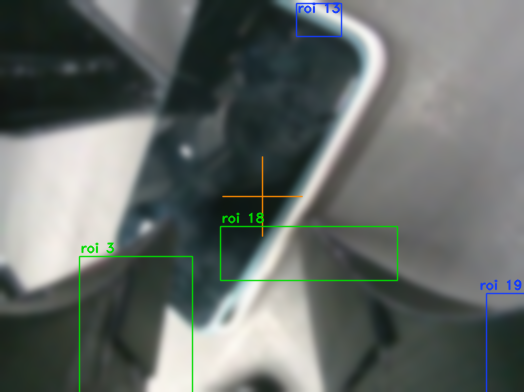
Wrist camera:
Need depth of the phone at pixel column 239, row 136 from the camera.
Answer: 141 mm
